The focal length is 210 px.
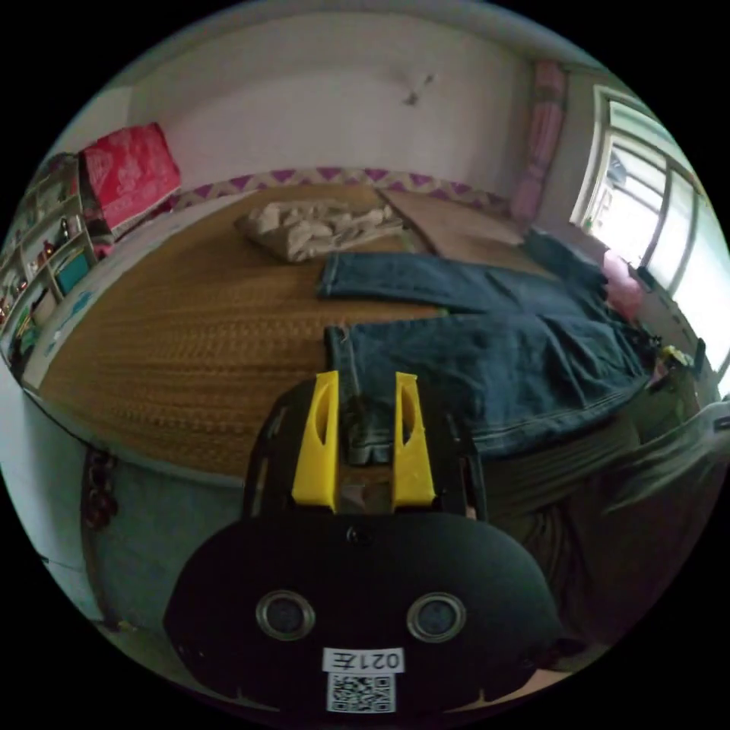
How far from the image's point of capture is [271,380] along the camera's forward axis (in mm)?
237

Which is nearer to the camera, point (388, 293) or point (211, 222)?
point (388, 293)

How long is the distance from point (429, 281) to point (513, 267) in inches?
21.07

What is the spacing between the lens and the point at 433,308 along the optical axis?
35.8 centimetres

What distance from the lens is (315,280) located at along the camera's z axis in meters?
0.38

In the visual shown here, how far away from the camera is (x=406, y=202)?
3.922 ft

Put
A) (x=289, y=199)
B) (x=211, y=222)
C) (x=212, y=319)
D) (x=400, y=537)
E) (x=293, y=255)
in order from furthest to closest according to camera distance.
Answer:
(x=289, y=199)
(x=211, y=222)
(x=293, y=255)
(x=212, y=319)
(x=400, y=537)

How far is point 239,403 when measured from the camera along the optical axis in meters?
0.21

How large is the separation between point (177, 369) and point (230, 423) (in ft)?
0.45

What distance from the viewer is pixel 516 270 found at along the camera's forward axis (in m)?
0.60

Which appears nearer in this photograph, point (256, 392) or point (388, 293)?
point (256, 392)

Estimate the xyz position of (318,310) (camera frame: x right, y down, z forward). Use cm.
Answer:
(-8.2, -9.4, 32.3)

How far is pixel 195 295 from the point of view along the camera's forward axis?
0.33m

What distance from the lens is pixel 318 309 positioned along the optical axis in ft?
1.06

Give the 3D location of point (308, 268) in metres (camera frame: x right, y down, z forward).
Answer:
(-0.129, -0.215, 0.409)

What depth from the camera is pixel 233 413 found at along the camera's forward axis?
20.6cm

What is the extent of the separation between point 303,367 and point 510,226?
218.4cm

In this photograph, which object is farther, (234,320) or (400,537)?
(234,320)

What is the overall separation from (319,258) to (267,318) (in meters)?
0.23

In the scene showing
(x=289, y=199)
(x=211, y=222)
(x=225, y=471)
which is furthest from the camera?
(x=289, y=199)

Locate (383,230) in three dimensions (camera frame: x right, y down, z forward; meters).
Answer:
(0.041, -0.429, 0.573)

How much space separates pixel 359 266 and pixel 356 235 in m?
0.20

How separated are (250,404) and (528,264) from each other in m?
1.12
